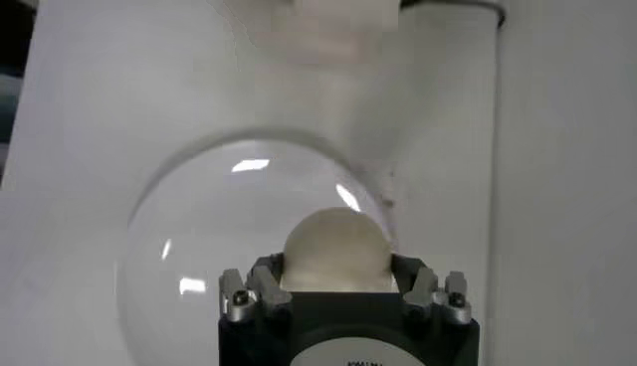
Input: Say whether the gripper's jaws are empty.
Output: No, they aren't
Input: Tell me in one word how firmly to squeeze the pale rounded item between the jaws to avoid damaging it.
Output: Gently
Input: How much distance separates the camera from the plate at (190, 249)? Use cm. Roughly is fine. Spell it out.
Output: thirty-seven centimetres
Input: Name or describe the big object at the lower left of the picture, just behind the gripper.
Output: Shiny, round dish-like object
